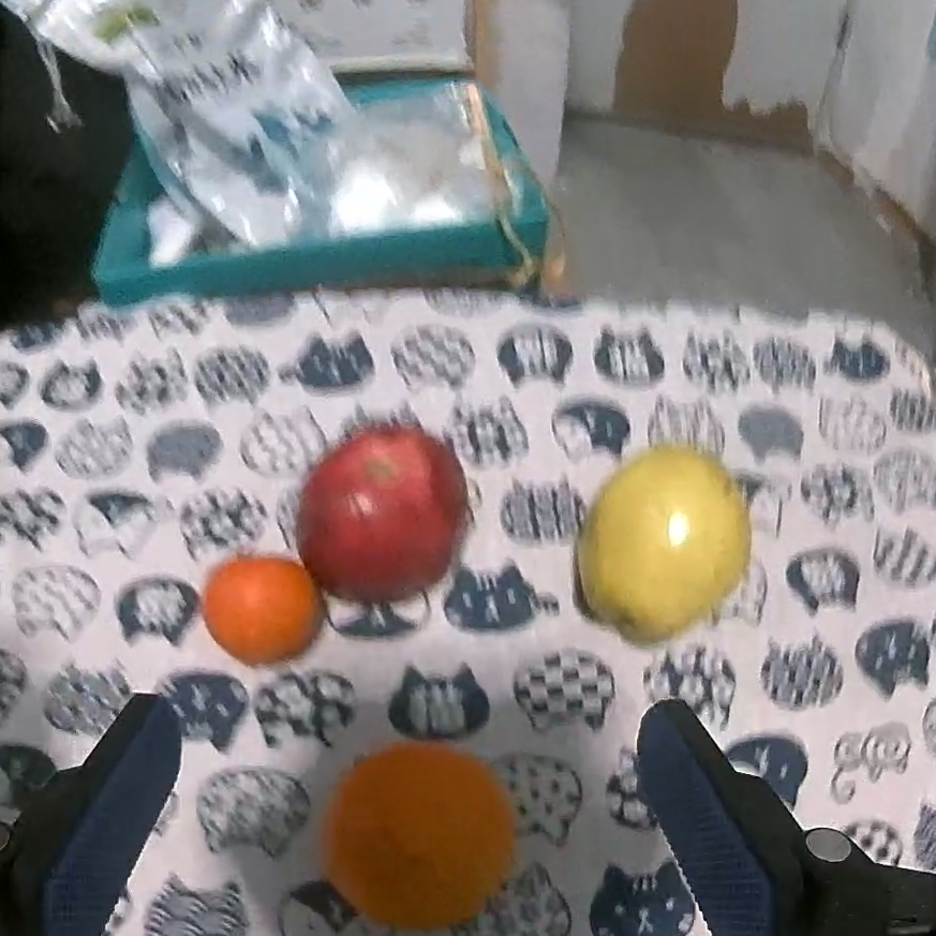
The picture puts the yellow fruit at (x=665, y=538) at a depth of 23.0 centimetres.
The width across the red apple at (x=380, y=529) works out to 6.6 centimetres.
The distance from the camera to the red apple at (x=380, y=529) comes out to 24.5 centimetres.
